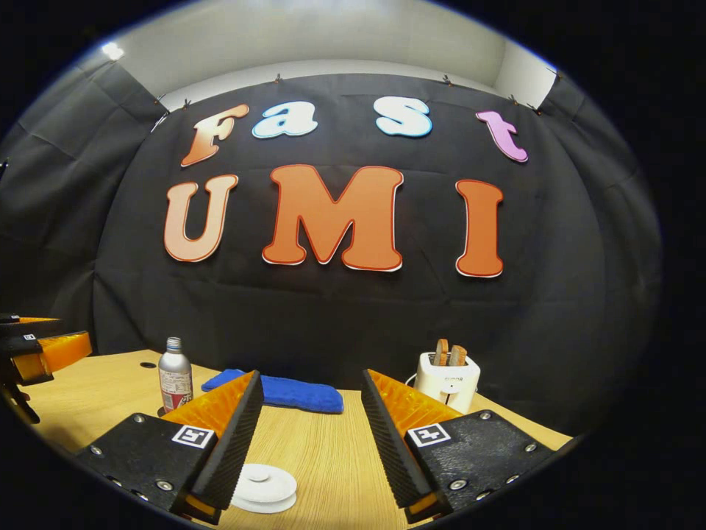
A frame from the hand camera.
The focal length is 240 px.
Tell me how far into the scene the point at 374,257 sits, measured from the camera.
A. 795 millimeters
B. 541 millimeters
B. 541 millimeters
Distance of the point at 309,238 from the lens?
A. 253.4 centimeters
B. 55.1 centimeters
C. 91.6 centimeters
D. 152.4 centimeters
B. 55.1 centimeters
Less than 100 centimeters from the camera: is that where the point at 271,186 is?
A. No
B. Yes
B. Yes
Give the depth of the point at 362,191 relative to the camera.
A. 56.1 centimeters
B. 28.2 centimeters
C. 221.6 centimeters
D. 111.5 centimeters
A. 56.1 centimeters
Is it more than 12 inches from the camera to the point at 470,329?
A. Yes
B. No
A. Yes
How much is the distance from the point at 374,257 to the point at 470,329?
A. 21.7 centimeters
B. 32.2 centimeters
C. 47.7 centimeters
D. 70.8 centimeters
B. 32.2 centimeters
